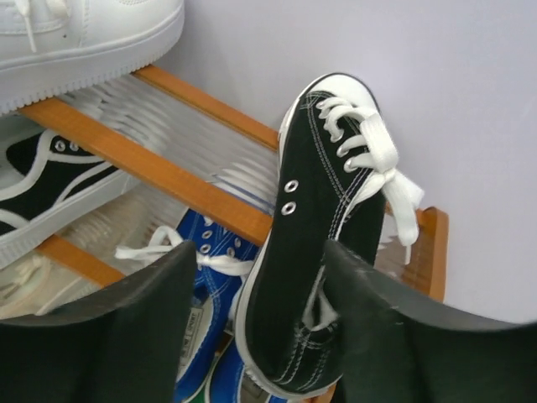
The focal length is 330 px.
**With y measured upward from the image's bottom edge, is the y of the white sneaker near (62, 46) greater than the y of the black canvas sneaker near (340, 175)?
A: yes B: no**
A

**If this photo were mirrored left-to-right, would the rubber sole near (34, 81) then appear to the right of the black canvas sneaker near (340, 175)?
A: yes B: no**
A

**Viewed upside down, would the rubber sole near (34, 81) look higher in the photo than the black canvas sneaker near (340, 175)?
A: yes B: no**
B

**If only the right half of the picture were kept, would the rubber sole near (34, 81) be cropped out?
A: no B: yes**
B

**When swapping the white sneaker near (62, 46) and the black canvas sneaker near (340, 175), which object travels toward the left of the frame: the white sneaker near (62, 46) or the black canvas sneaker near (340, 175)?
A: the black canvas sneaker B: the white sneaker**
A

